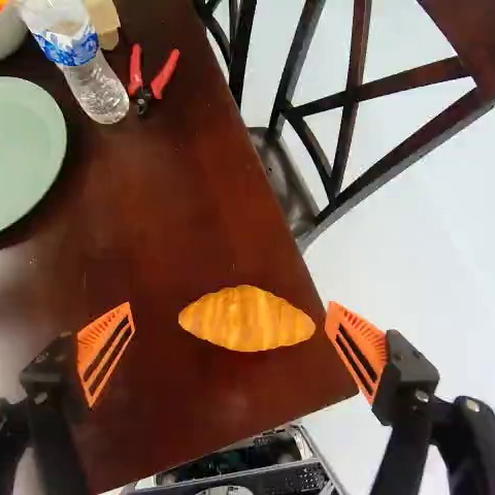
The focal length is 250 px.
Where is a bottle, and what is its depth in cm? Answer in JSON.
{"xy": [62, 30], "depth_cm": 22.9}
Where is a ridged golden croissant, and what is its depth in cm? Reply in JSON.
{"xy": [245, 319], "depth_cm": 24.1}
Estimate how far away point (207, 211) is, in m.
0.32
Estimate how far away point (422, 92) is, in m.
1.18
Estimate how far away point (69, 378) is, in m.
0.11
